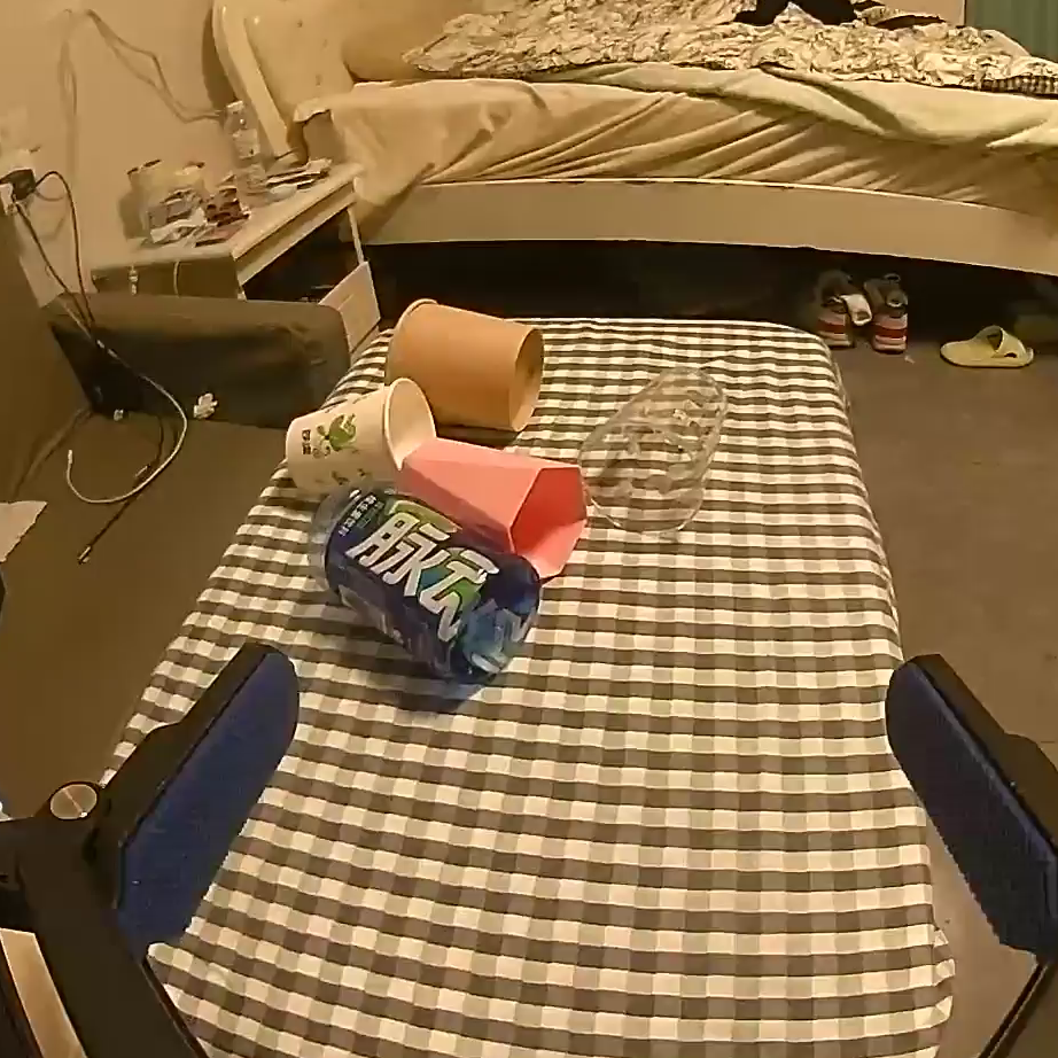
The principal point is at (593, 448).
> x, y, z in centimetres of the blue-labelled plastic bottle relative to the camera (x right, y down, z forward)?
(-7.2, 5.7, 30.1)
